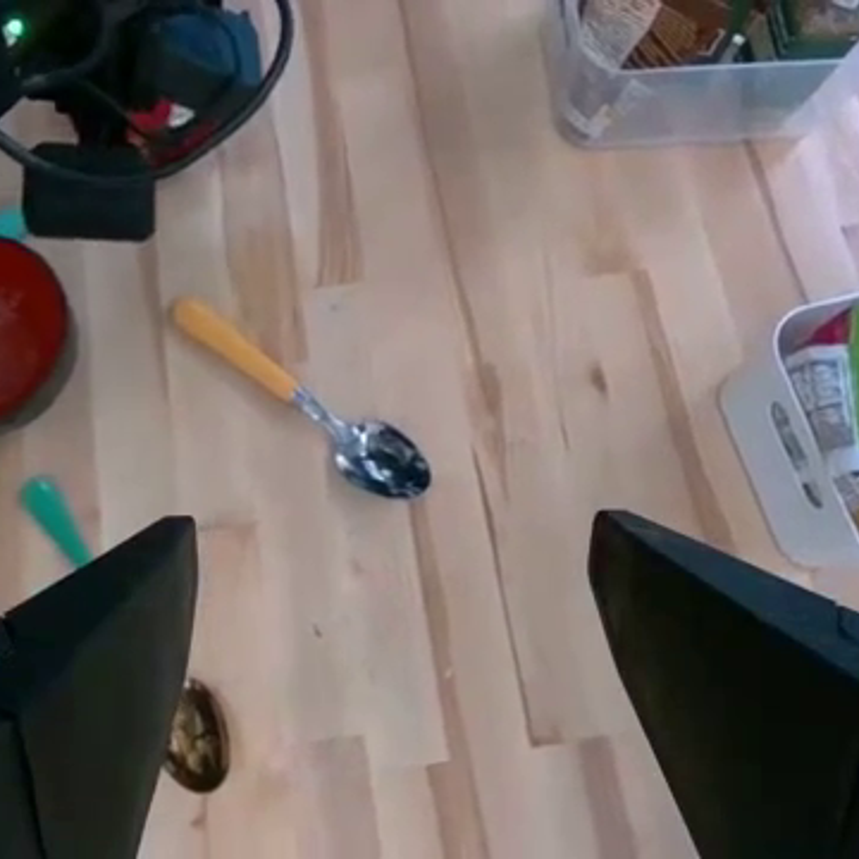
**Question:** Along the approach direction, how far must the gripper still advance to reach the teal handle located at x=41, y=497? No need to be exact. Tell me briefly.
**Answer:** 31 cm or so.

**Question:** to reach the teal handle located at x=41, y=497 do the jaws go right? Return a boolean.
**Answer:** false

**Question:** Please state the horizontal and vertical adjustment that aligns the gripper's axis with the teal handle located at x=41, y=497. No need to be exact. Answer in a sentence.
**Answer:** You'd move 18 cm to the left and 14 cm down.

